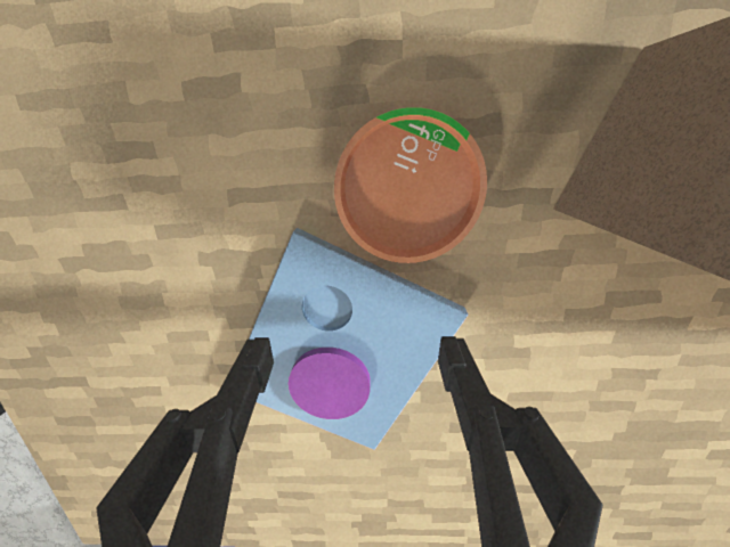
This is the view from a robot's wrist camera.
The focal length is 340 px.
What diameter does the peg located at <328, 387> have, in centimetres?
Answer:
4.8
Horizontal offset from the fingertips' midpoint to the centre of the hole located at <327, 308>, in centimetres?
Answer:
1.8
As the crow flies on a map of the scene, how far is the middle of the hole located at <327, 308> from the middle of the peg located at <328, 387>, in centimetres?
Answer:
4.8
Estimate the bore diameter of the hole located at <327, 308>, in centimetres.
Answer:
2.8
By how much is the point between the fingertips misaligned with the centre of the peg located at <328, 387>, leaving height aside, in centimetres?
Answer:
4.9
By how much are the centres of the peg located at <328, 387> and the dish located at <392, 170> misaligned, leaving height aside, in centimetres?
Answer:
11.9
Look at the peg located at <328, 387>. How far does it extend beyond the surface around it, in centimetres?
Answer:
0.6
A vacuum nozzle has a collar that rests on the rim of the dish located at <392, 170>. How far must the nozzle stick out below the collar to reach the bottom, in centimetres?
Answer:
0.9
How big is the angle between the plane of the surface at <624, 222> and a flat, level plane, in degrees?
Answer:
90
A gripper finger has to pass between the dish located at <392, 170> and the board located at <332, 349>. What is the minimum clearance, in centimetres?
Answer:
0.8
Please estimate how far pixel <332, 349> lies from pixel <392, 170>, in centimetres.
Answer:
10.2
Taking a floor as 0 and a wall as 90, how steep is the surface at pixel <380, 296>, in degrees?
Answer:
0
